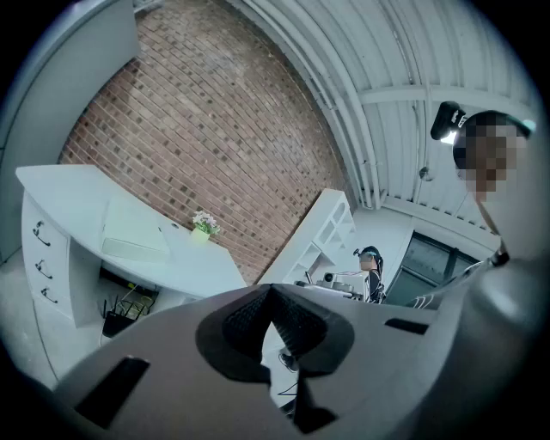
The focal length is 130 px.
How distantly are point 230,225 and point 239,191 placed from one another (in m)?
0.305

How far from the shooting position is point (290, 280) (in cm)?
133.7

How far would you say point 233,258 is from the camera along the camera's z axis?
3.950ft

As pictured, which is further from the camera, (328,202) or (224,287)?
(328,202)

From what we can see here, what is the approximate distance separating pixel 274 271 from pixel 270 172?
3.398 feet

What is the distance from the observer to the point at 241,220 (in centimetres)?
113.9

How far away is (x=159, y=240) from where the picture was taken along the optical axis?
1.366 ft

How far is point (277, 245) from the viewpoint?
4.874 ft

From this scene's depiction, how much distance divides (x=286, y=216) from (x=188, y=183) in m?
0.992

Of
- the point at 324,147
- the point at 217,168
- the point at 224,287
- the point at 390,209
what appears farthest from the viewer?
the point at 390,209

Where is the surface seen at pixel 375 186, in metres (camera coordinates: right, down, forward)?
(1.589, -0.522, 1.683)

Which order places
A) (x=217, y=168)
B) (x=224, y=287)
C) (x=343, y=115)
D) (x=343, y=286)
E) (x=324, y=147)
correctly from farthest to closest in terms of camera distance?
(x=324, y=147), (x=343, y=115), (x=217, y=168), (x=224, y=287), (x=343, y=286)

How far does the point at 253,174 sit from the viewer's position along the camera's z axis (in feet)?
3.501

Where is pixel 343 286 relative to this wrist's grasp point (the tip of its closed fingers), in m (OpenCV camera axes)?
(0.124, 0.074, 0.103)

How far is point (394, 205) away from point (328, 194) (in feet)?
5.787

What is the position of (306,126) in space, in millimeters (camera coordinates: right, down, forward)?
(351, -1000, 1202)

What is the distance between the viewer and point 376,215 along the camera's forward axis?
85.78 inches

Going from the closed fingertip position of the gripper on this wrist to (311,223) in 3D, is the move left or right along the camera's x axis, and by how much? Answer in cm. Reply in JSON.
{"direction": "right", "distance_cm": 41.3}

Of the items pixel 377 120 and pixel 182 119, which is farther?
pixel 377 120

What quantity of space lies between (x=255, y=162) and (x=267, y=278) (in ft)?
3.919

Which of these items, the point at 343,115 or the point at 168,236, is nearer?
the point at 168,236

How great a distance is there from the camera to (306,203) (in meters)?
1.546

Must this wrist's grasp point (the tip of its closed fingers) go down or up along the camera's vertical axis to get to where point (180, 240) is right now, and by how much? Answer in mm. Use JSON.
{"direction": "down", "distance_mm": 68}

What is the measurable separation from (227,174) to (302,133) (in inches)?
35.22

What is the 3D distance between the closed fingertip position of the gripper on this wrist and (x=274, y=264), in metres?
1.390

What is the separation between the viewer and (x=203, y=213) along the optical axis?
84.4 centimetres

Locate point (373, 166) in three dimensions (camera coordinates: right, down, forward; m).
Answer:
(1.350, -0.724, 1.435)
